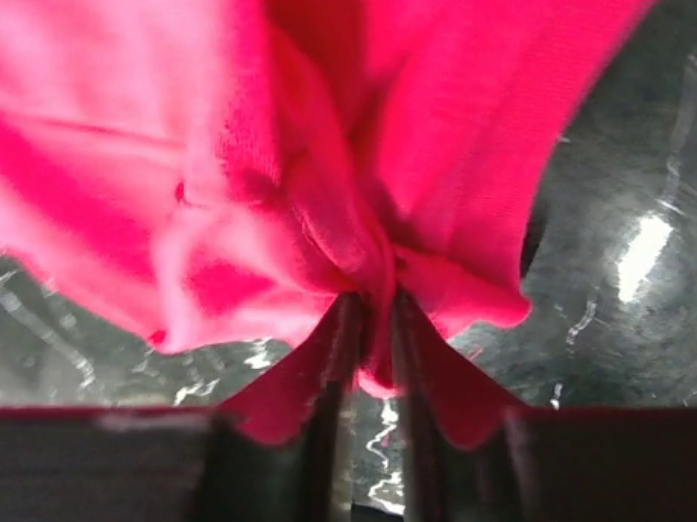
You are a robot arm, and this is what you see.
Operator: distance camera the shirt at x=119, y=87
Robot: 13 centimetres
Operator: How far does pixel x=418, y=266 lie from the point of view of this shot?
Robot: 13 centimetres
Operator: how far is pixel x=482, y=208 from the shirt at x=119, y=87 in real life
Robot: 9 centimetres
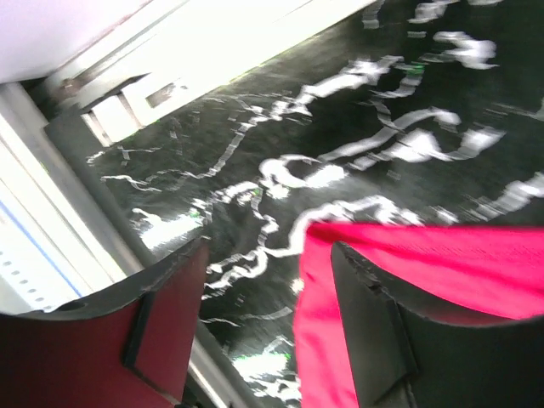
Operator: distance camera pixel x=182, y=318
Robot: 11 centimetres
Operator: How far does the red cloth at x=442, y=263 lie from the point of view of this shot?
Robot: 20 centimetres
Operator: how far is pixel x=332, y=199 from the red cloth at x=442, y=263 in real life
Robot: 8 centimetres
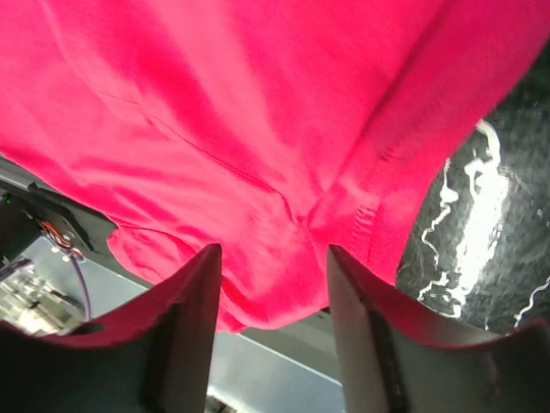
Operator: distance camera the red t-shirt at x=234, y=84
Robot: 17 centimetres
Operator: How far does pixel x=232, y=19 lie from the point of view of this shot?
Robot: 15 centimetres
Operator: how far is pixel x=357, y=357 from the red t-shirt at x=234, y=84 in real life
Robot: 13 centimetres
